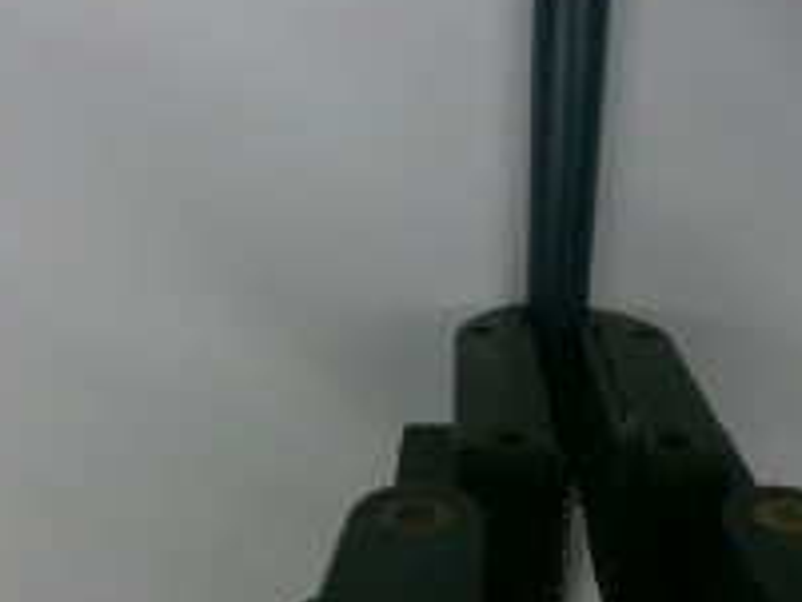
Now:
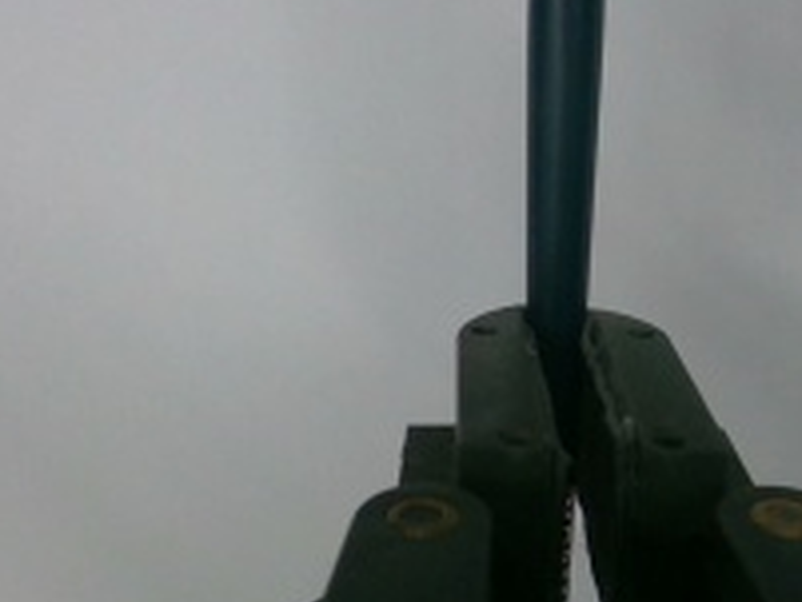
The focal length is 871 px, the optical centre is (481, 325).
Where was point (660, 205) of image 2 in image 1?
[674, 42]
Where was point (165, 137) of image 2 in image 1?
out of view
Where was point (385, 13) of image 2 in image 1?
out of view
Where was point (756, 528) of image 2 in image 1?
on the gripper
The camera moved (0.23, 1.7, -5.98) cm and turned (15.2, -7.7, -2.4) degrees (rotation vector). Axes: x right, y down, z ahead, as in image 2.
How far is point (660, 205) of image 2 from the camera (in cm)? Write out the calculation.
In image 1: (674, 42)
Lens distortion: small
Without the rotation = (674, 42) rotated by (-15.2, 7.7, 2.4) degrees = (796, 287)
Shift in x = 796 - 660 = 136 px
Pixels from centre = 796 - 481 = 315 px
Depth = (focal length × move right - pixels from centre × move ahead) / shift = (871 × 0.23 - 315 × (-5.98)) / 136 = (200.33 - (-1883.7)) / 136 = 2084.03 / 136 = 15.3 cm
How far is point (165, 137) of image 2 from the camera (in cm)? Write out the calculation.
In image 1: out of view, so can't triangulate
Depth ≈ 16.8 cm
